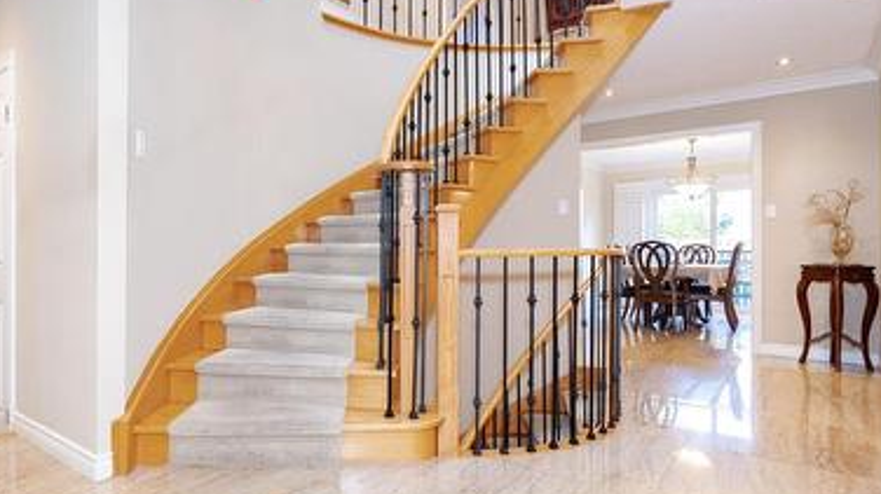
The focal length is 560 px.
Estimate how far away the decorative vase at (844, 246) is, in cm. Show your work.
Edges: (842, 224), (842, 262)
Actual span ~ 29.9 cm
Span in pixels = 262 - 224 = 38 px
Depth = focal length * actual span / span in pixels = 560 * 29.9 / 38 = 440.6 cm
